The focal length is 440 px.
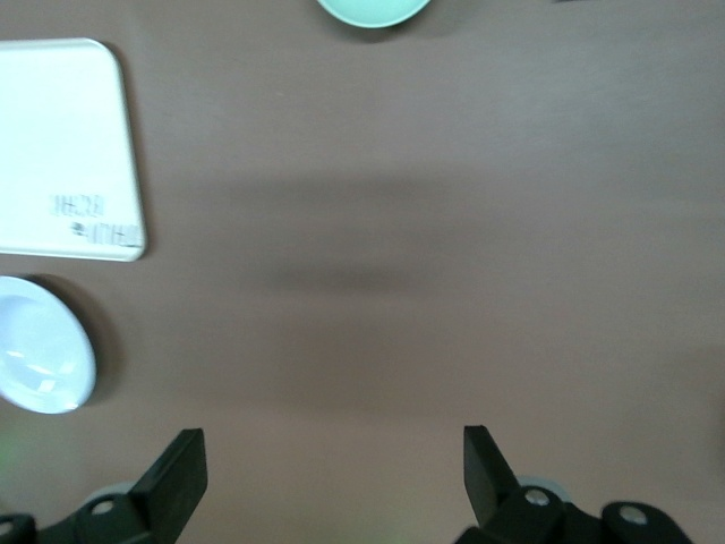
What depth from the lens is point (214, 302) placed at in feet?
1.915

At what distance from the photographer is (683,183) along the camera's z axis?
1.380 feet

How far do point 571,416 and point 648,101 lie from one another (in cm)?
34.9

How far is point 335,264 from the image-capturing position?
1.734ft

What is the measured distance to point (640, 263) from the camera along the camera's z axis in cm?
45.1

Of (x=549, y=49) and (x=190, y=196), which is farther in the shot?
(x=190, y=196)

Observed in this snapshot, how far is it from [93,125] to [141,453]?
50.2cm

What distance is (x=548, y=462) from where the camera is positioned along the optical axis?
54.0cm

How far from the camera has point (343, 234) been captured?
515 millimetres

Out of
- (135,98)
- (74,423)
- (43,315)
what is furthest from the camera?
(74,423)

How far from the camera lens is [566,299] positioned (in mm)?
478

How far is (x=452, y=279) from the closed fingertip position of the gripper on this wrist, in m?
0.359

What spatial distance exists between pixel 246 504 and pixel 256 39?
2.149 feet

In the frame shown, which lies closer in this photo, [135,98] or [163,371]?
[135,98]

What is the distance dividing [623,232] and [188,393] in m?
0.600

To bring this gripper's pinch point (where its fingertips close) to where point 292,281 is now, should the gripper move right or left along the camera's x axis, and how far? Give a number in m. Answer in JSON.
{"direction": "left", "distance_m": 0.080}

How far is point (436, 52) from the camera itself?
1.433 ft

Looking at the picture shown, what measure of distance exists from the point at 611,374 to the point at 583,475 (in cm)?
14.1

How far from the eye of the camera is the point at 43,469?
76.9 centimetres

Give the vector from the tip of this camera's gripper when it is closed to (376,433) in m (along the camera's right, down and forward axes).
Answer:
(0.026, 0.154, 0.422)

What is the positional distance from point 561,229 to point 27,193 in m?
0.685

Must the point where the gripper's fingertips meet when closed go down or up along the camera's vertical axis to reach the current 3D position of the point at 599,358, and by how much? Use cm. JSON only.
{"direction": "down", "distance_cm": 3.6}

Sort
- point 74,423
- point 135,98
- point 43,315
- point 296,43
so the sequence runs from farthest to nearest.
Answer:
point 74,423 > point 43,315 > point 135,98 > point 296,43

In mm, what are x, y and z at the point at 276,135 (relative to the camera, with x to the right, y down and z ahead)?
(-101, -158, 498)

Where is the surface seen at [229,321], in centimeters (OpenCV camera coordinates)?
(-18.2, 6.4, 58.7)

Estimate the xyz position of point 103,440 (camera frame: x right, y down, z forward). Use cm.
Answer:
(-42.9, 27.3, 71.1)

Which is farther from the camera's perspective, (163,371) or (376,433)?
(163,371)
